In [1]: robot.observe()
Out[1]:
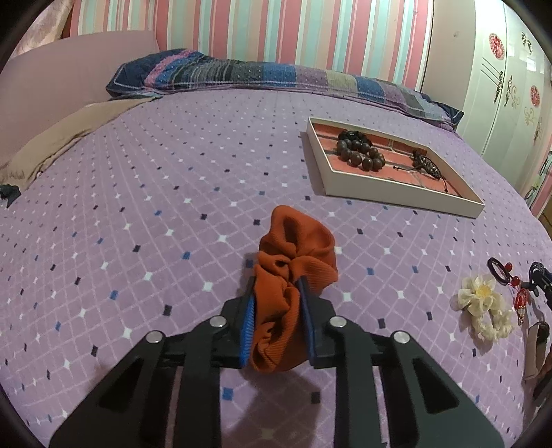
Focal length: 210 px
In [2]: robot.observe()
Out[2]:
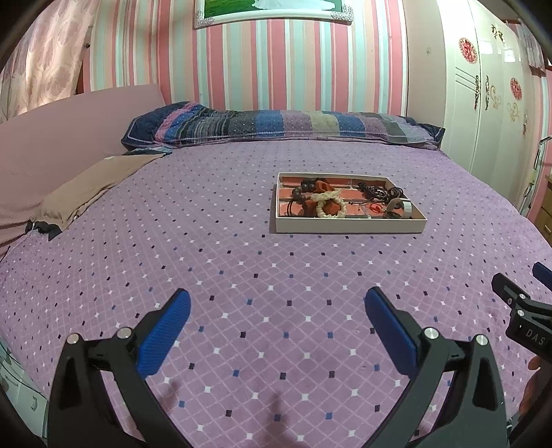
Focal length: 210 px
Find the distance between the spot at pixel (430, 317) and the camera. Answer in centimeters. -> approx. 21.9 centimeters
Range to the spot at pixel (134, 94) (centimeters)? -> approx. 115.8 centimeters
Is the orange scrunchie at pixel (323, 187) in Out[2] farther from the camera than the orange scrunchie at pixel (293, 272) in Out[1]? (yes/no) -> yes
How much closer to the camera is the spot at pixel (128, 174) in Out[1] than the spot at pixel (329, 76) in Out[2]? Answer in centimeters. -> 116.0 centimeters
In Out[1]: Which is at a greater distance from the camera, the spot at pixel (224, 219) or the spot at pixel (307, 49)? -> the spot at pixel (307, 49)
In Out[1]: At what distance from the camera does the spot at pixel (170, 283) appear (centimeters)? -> approx. 14.5 centimeters
